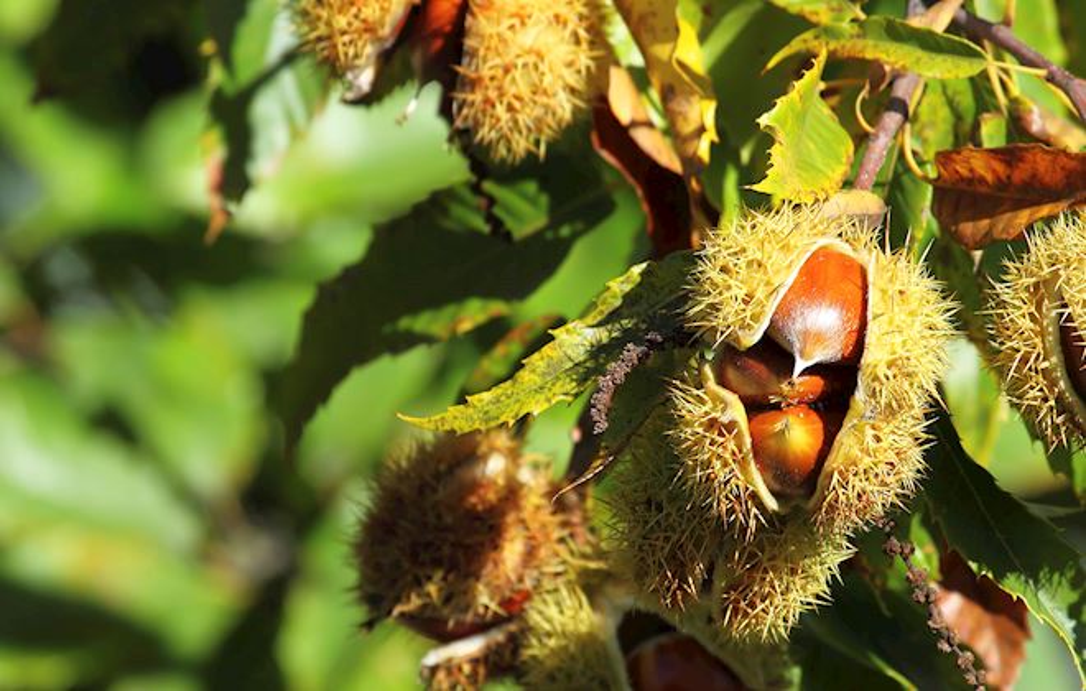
Depth-wise, of the withered leaf seen at (644, 162) and the spiny husk seen at (876, 397), the nearer is the spiny husk.
From where the picture was taken, the green leaf seen at (436, 280) is about 649 millimetres away.
Measured across, the spiny husk seen at (876, 397) comes to 65 millimetres.
